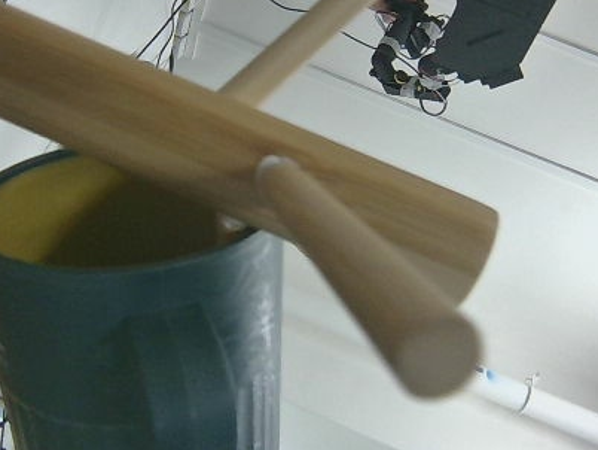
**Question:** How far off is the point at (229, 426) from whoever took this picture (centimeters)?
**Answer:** 14.7 centimeters

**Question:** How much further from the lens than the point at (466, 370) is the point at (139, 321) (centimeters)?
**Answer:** 5.1 centimeters

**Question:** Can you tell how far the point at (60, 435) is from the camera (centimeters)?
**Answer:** 14.8 centimeters

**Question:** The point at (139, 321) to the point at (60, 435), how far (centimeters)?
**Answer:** 3.4 centimeters

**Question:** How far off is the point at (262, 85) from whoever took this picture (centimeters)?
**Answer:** 15.6 centimeters

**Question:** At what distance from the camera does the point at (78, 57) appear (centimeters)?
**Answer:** 14.1 centimeters

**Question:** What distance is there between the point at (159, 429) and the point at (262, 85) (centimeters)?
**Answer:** 7.7 centimeters

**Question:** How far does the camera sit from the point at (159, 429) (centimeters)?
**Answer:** 14.0 centimeters

